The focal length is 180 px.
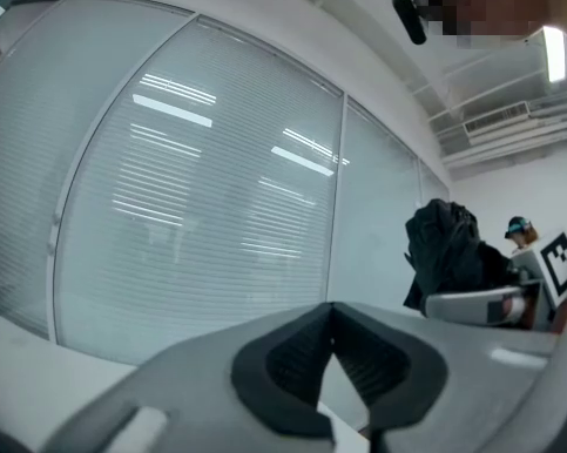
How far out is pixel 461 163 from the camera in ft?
5.99

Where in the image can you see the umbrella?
(451, 251)

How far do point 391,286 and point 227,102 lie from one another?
1568 millimetres

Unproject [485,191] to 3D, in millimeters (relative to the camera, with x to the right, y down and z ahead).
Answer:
(3292, -552, 1736)

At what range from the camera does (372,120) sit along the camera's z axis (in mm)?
1255

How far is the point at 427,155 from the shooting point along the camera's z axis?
5.617 feet

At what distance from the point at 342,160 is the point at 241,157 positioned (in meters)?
0.63

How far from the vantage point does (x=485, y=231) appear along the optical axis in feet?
5.43

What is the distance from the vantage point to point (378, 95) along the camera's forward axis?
1353 mm

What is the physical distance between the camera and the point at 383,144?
127.6 centimetres

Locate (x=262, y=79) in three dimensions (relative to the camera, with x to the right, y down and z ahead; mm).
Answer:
(-163, -864, 874)

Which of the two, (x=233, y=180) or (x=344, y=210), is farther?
(x=344, y=210)

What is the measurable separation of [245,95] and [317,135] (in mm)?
471

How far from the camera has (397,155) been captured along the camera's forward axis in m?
1.36

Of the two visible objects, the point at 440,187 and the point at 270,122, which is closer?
the point at 270,122

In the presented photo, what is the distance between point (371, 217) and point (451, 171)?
107.42 inches

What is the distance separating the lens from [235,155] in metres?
0.79

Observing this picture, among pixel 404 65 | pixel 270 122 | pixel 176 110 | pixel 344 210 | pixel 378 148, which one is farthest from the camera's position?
pixel 404 65
